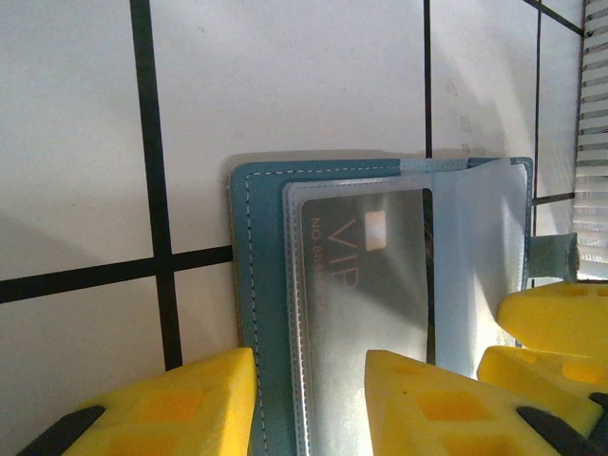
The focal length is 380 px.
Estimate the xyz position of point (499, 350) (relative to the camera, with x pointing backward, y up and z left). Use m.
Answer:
(-0.125, -0.040, -0.066)

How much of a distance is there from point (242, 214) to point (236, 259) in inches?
0.43

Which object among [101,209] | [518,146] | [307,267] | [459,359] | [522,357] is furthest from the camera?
[518,146]

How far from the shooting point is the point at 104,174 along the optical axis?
73 mm

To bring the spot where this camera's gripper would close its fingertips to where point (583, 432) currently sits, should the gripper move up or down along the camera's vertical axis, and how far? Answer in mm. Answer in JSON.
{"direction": "down", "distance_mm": 17}

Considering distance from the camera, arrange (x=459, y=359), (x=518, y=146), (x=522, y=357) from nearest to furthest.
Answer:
(x=522, y=357), (x=459, y=359), (x=518, y=146)

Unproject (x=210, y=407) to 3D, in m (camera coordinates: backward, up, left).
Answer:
(-0.065, -0.031, 0.016)

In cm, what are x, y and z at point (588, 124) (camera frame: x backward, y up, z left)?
(-22.7, 6.4, -17.5)

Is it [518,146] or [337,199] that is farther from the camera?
[518,146]

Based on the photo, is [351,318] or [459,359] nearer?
[351,318]

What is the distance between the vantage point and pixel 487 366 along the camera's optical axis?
127mm

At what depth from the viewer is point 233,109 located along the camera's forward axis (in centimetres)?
9.0

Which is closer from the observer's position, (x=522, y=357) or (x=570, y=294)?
(x=522, y=357)

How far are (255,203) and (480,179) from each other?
0.330 feet

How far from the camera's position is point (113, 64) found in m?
0.073

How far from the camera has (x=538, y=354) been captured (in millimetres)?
119

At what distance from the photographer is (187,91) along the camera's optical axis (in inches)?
3.24

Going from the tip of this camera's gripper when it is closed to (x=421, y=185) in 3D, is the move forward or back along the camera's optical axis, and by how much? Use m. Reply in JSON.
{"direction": "forward", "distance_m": 0.029}

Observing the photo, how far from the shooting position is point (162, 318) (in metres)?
0.083

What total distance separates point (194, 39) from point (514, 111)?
0.527 feet

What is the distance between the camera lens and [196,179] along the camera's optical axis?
0.085 meters

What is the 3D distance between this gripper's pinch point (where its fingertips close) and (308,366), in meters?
0.005

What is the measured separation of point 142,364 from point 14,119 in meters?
0.053

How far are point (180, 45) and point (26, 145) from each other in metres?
0.037

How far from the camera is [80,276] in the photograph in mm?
72

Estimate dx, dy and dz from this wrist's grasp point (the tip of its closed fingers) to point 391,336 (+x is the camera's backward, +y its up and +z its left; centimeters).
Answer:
(-2.4, 0.1, -2.7)
